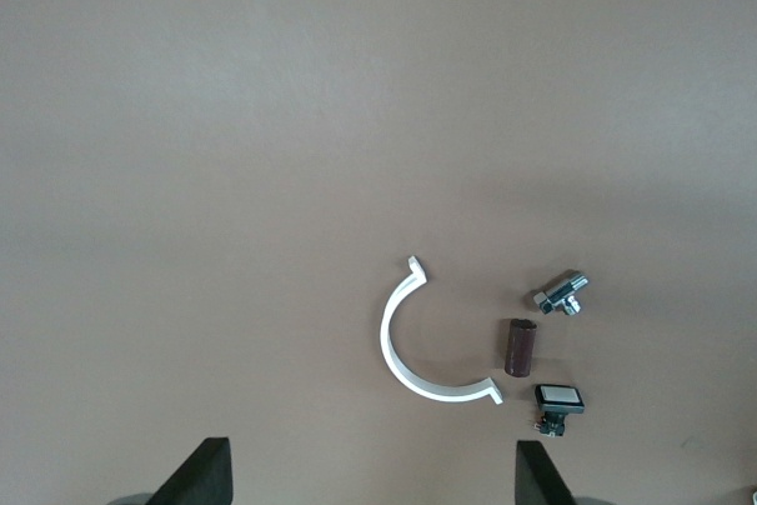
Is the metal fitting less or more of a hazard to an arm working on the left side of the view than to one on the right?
less

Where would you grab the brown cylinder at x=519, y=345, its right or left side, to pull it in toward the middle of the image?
left

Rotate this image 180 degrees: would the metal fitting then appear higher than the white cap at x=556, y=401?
no

